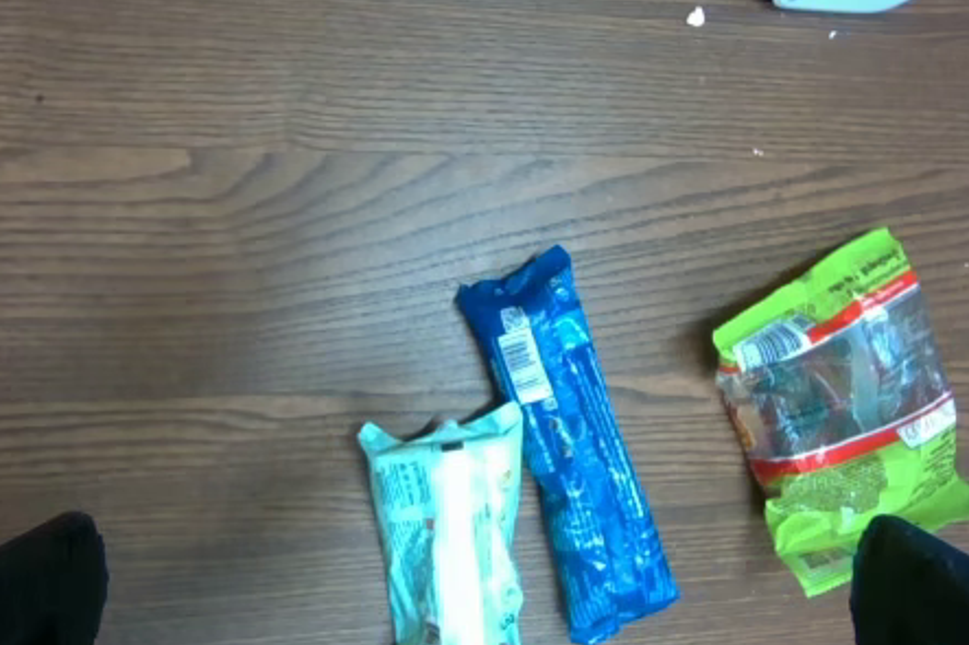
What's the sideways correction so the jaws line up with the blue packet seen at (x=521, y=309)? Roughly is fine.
Around 3 centimeters right.
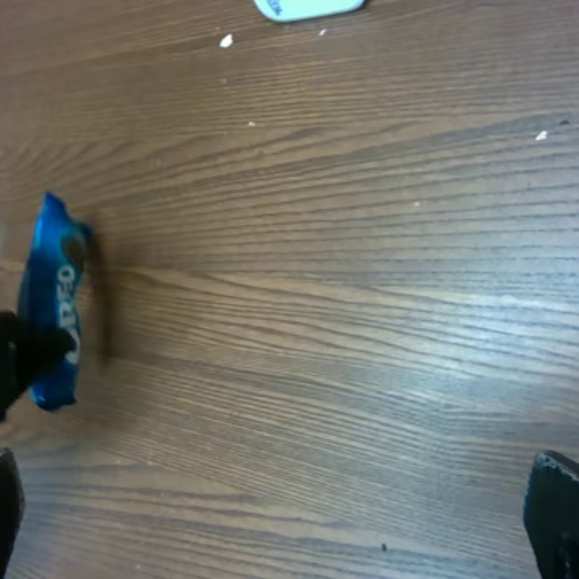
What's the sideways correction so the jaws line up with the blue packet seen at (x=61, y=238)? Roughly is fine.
Around 18 centimeters left.
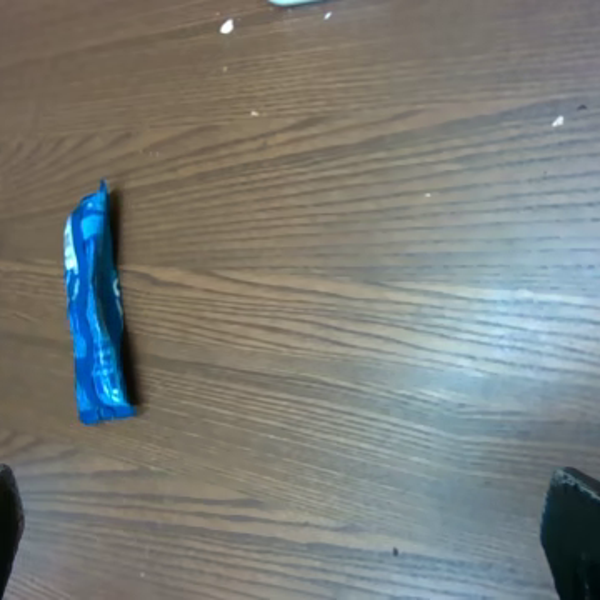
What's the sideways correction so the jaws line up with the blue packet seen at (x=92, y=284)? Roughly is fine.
Around 15 centimeters left.
